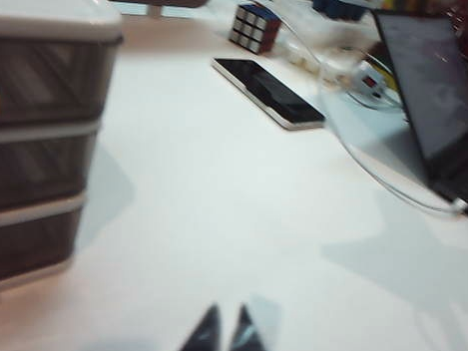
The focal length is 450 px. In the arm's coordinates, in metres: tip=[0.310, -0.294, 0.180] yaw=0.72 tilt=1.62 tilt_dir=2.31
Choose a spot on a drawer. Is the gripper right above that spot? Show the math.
Drawer: pixel (16, 113)
Going straight down, the gripper lands: below the image
Offset right in the image ≈ -0.099 m
Offset up in the image ≈ 0.113 m
Image right, in the arm's axes = (cos(yaw), sin(yaw)) = (cos(0.72), sin(0.72)) = (0.752, 0.659)
Image up, in the arm's axes = (-sin(yaw), cos(yaw)) = (-0.659, 0.752)
Move = offset right × image right + offset up × image up = -0.099 × (0.752, 0.659) + 0.113 × (-0.659, 0.752) = (-0.149, 0.020) m
Goal = tip + move = (0.310, -0.294) + (-0.149, 0.020) = (0.161, -0.274) m
Distance to move = √((-0.149)² + 0.020²) = 0.150 m
Lined up (within 0.02 m)? 0.150 ≥ 0.02, so no
